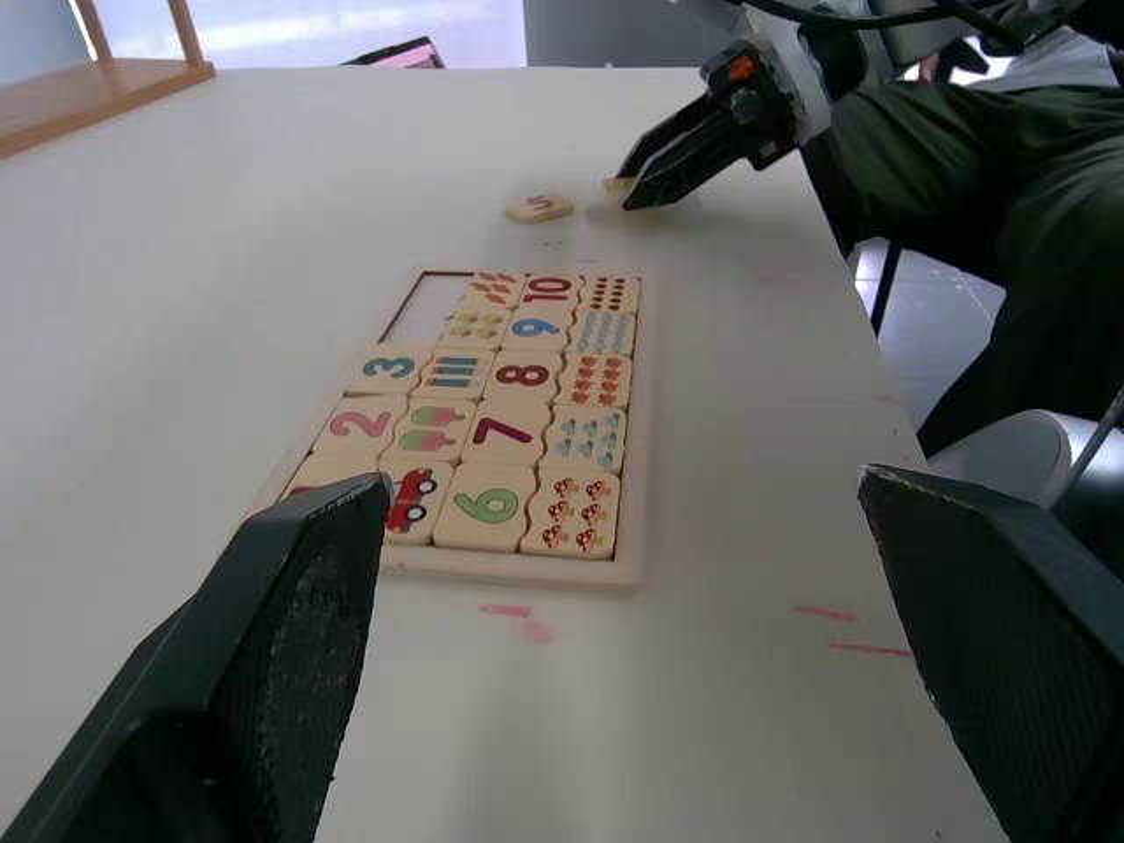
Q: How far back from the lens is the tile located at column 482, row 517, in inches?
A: 8.6
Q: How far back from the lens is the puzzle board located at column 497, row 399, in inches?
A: 10.6
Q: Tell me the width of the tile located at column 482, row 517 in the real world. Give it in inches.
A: 1.0
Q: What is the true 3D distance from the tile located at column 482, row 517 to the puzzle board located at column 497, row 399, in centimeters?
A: 6.3
